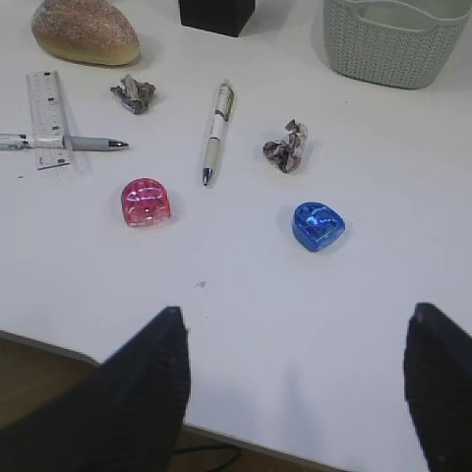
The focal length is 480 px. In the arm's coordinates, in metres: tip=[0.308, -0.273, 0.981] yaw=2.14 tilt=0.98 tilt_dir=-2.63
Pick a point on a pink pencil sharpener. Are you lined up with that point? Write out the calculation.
Pink pencil sharpener: at (146, 206)
Where the gripper would land if lowered vertically: (264, 438)
Error right in the picture: about -0.098 m
Error up in the picture: about 0.172 m
Picture right, in the arm's axes = (cos(yaw), sin(yaw)) = (cos(2.14), sin(2.14)) = (-0.539, 0.842)
Picture up, in the arm's axes = (-sin(yaw), cos(yaw)) = (-0.842, -0.539)
Move = error right * picture right + error up * picture up = -0.098 * (-0.539, 0.842) + 0.172 * (-0.842, -0.539) = (-0.092, -0.175) m
Target = tip + move = (0.308, -0.273) + (-0.092, -0.175) = (0.216, -0.448) m
Distance to move = sqrt((-0.092)^2 + (-0.175)^2) = 0.198 m
Lined up (within 0.02 m)? 0.198 >= 0.02, so no
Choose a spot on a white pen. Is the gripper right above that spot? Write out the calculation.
White pen: at (226, 95)
Where the gripper would land if lowered vertically: (264, 438)
Error right in the picture: about -0.042 m
Error up in the picture: about 0.325 m
Picture right, in the arm's axes = (cos(yaw), sin(yaw)) = (cos(2.14), sin(2.14)) = (-0.539, 0.842)
Picture up, in the arm's axes = (-sin(yaw), cos(yaw)) = (-0.842, -0.539)
Move = error right * picture right + error up * picture up = -0.042 * (-0.539, 0.842) + 0.325 * (-0.842, -0.539) = (-0.251, -0.211) m
Target = tip + move = (0.308, -0.273) + (-0.251, -0.211) = (0.057, -0.484) m
Distance to move = sqrt((-0.251)^2 + (-0.211)^2) = 0.328 m
Lined up (within 0.02 m)? 0.328 >= 0.02, so no
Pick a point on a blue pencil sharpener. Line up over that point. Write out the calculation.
Blue pencil sharpener: at (319, 225)
Where the gripper would land if lowered vertically: (264, 438)
Error right in the picture: about 0.042 m
Error up in the picture: about 0.156 m
Picture right, in the arm's axes = (cos(yaw), sin(yaw)) = (cos(2.14), sin(2.14)) = (-0.539, 0.842)
Picture up, in the arm's axes = (-sin(yaw), cos(yaw)) = (-0.842, -0.539)
Move = error right * picture right + error up * picture up = 0.042 * (-0.539, 0.842) + 0.156 * (-0.842, -0.539) = (-0.154, -0.049) m
Target = tip + move = (0.308, -0.273) + (-0.154, -0.049) = (0.154, -0.322) m
Distance to move = sqrt((-0.154)^2 + (-0.049)^2) = 0.162 m
Lined up before moving (within 0.02 m)? 0.162 >= 0.02, so no
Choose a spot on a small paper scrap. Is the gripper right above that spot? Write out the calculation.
Small paper scrap: at (283, 152)
Where the gripper would land if lowered vertically: (264, 438)
Error right in the picture: about 0.014 m
Error up in the picture: about 0.237 m
Picture right, in the arm's axes = (cos(yaw), sin(yaw)) = (cos(2.14), sin(2.14)) = (-0.539, 0.842)
Picture up, in the arm's axes = (-sin(yaw), cos(yaw)) = (-0.842, -0.539)
Move = error right * picture right + error up * picture up = 0.014 * (-0.539, 0.842) + 0.237 * (-0.842, -0.539) = (-0.207, -0.116) m
Target = tip + move = (0.308, -0.273) + (-0.207, -0.116) = (0.101, -0.389) m
Distance to move = sqrt((-0.207)^2 + (-0.116)^2) = 0.237 m
Lined up (within 0.02 m)? 0.237 >= 0.02, so no
